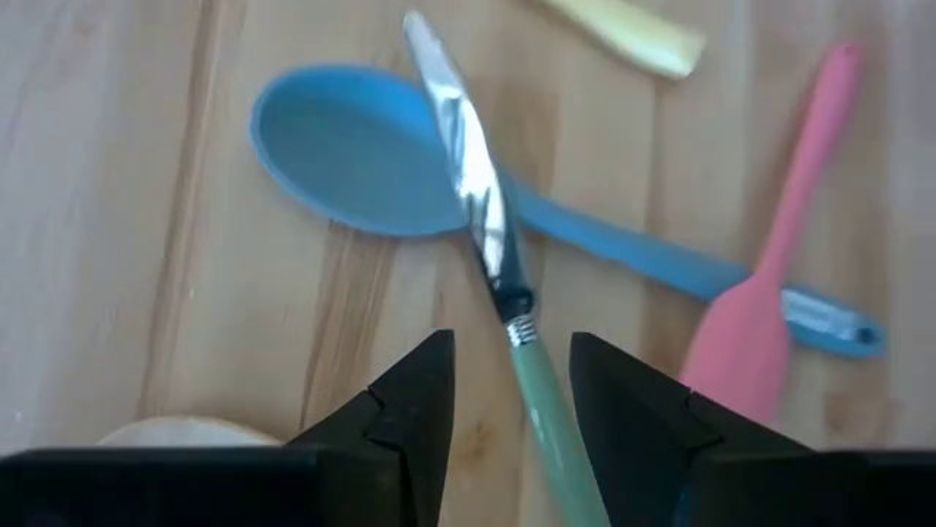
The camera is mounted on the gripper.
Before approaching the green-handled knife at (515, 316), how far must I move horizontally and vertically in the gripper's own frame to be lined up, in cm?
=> 0.5 centimetres right, 2.0 centimetres down
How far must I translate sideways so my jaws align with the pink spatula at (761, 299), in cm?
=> 10.2 centimetres right
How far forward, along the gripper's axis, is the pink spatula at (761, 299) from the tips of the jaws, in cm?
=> 7.1 centimetres
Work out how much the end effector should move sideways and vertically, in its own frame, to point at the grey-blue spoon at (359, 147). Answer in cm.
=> 5.1 centimetres left, 3.8 centimetres up
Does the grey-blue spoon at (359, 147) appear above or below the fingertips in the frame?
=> above
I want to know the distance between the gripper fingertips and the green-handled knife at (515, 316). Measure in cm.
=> 6.3 centimetres
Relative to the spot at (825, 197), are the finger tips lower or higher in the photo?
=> lower
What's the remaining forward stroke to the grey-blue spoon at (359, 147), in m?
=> 0.078 metres
